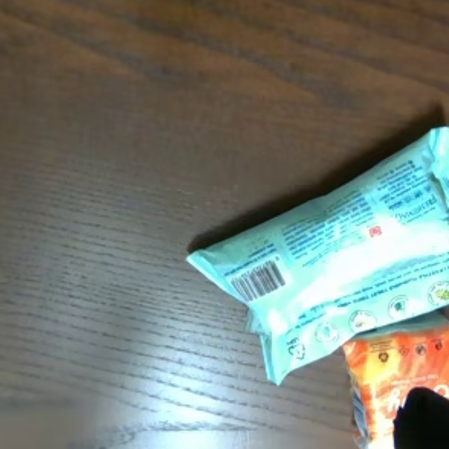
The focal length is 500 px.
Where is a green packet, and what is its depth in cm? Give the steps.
Position in the image: (364, 260)
Opposite edges: (320, 197), (386, 325)
Size in pixels = √((386 - 320)² + (325 - 197)²) = 144 px
Physical size ≈ 6.8 cm
Distance from the camera = focal length × physical size / size in pixels = 500 × 6.8 / 144 = 23.6 cm
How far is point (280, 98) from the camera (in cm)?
23.5
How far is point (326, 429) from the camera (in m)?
0.284
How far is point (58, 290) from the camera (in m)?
0.267
